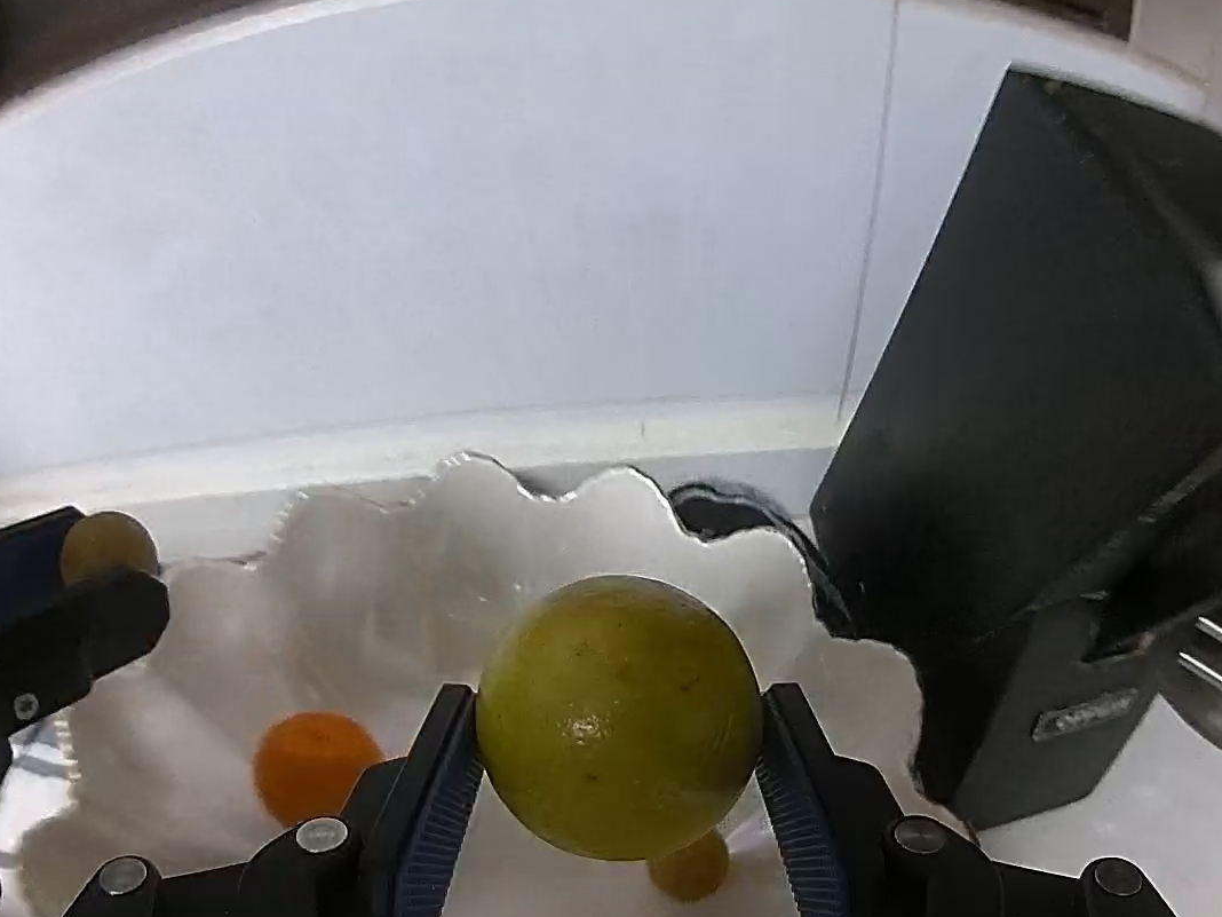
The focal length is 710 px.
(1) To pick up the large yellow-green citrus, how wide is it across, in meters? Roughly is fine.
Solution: 0.04 metres
